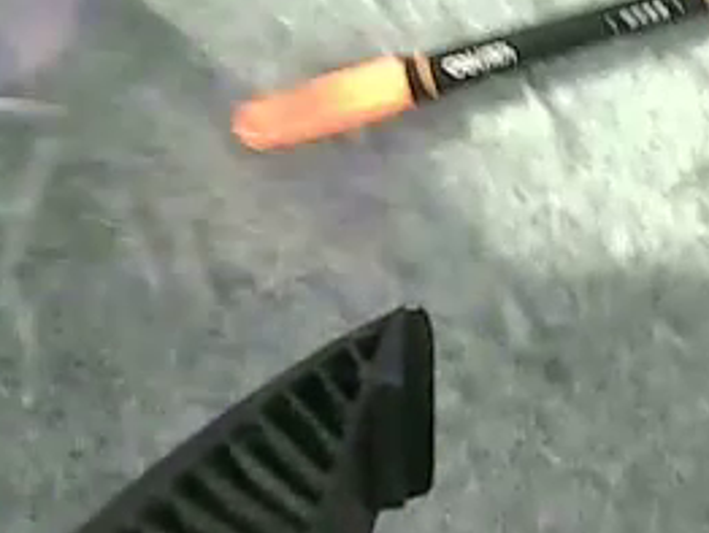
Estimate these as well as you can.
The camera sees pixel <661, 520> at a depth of 27.6 centimetres.
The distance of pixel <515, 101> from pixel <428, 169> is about 2.6 centimetres.
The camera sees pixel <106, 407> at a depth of 30.3 centimetres.
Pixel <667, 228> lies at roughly 27.2 centimetres from the camera.
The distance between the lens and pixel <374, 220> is 28.7 centimetres.
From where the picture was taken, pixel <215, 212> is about 29.5 centimetres away.
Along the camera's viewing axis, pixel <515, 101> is 27.8 centimetres out.
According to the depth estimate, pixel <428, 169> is 28.3 centimetres from the camera.
